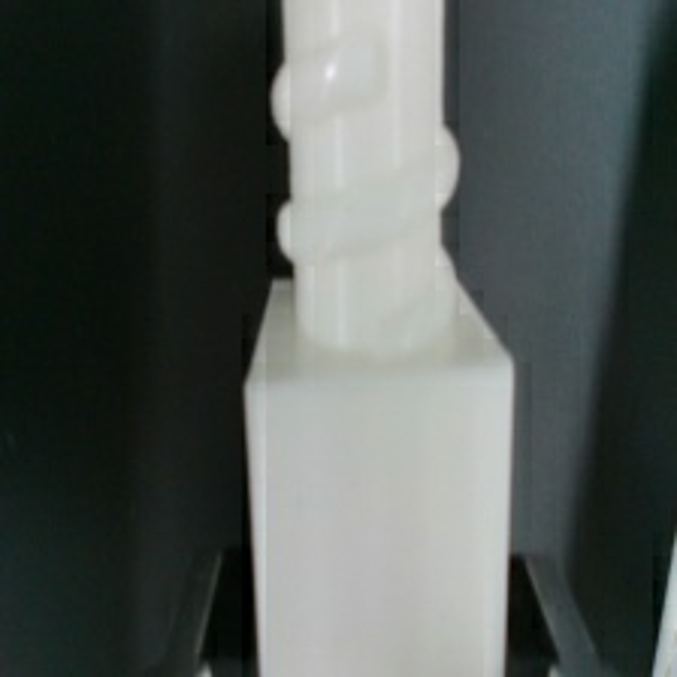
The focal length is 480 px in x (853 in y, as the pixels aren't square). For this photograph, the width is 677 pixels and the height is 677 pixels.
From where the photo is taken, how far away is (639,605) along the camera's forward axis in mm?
126

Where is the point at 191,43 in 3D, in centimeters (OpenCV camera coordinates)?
(-3.1, -3.4, 9.9)

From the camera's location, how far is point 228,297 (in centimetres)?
10.7

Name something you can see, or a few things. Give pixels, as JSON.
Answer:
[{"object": "leg", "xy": [376, 454]}]

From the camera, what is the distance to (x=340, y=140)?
9.4 centimetres

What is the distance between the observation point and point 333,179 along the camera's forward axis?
95mm

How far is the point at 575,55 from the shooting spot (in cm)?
10.3

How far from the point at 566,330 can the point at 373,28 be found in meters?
0.060

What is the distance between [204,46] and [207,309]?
0.031 m

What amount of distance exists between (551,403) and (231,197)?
7.9cm

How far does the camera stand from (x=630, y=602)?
125 mm

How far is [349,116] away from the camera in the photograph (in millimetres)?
93

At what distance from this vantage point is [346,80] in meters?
0.092

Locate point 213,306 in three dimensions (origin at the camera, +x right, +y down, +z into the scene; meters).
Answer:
(-0.029, -0.003, 0.107)
